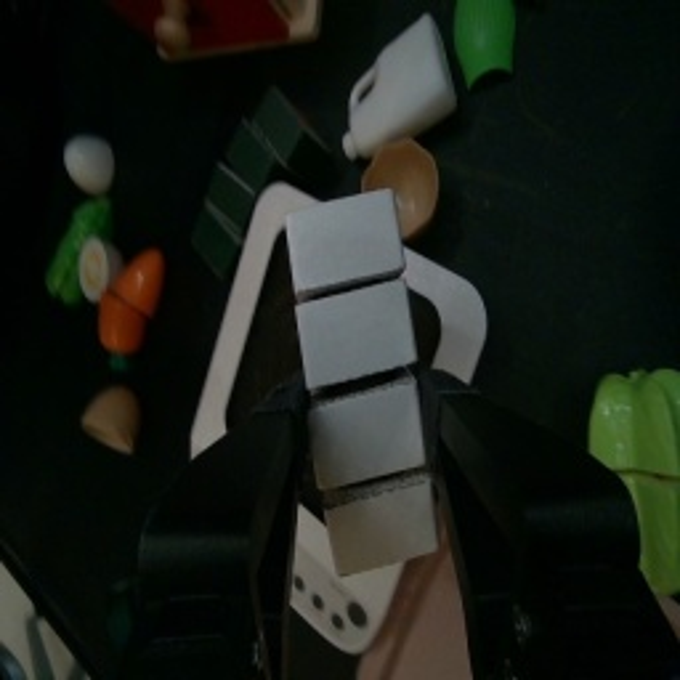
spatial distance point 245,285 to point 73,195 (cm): 23.0
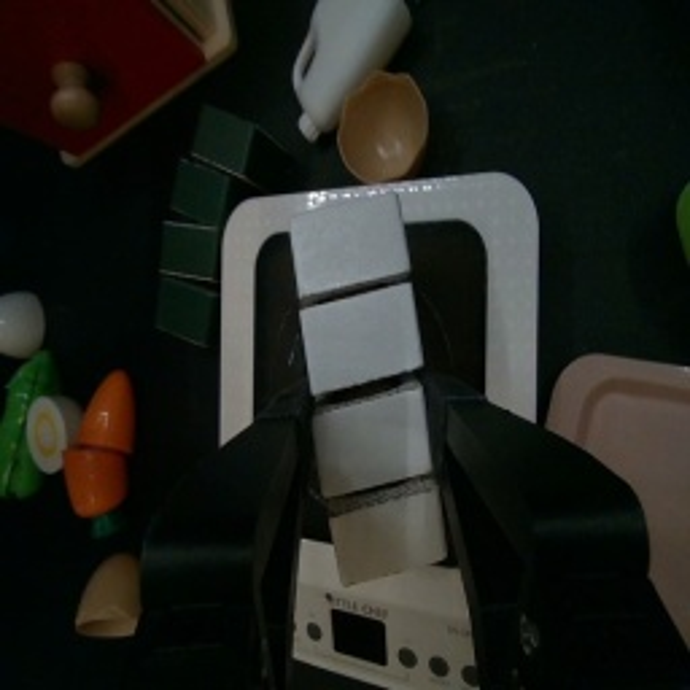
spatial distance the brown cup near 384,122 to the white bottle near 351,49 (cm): 3.1
